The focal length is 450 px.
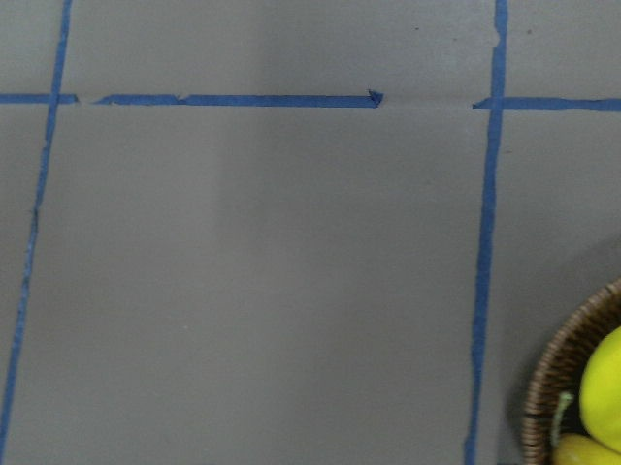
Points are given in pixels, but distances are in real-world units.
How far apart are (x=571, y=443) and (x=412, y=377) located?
10.7cm

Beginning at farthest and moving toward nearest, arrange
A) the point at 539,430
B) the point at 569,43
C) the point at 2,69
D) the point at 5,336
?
the point at 2,69
the point at 5,336
the point at 569,43
the point at 539,430

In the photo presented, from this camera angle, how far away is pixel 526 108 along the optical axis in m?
0.341

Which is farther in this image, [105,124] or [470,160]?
[105,124]

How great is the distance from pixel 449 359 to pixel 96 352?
29.8 cm

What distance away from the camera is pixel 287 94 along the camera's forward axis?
38.0 centimetres

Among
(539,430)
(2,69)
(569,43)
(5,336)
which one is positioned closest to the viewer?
(539,430)

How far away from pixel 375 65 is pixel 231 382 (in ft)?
0.936

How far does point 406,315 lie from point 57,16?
43.0cm

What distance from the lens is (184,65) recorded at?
1.318 ft

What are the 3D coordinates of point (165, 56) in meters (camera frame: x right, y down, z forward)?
(-0.133, -0.158, 0.407)

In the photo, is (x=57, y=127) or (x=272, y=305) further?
(x=57, y=127)

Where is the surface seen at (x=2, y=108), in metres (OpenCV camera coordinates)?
(-0.302, -0.121, 0.437)

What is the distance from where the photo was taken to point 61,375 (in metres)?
0.397

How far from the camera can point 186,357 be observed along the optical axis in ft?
1.234

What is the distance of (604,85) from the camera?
332 mm

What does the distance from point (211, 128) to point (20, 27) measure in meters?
0.235

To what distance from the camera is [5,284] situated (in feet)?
1.369

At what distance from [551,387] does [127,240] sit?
0.347 meters

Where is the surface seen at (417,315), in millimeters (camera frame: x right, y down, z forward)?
(81, 64, 342)

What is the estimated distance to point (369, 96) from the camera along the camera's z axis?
36.6 centimetres

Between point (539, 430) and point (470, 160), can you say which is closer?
point (539, 430)

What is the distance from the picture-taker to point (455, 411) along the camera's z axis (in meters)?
0.330
